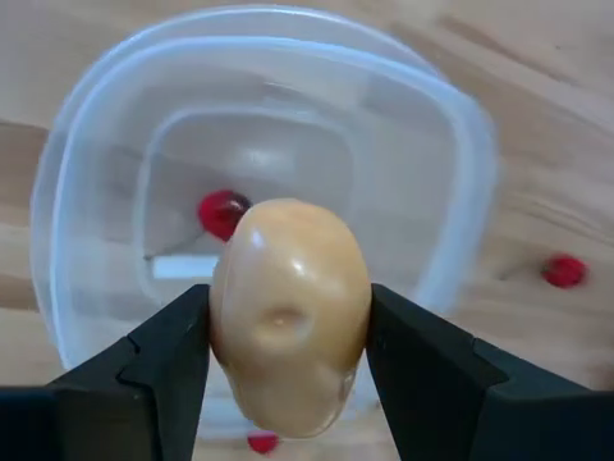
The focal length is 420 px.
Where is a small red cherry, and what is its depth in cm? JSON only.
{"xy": [564, 273], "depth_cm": 27.1}
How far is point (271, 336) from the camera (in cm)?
9.1
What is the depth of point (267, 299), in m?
0.09
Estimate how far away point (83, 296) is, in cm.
19.8
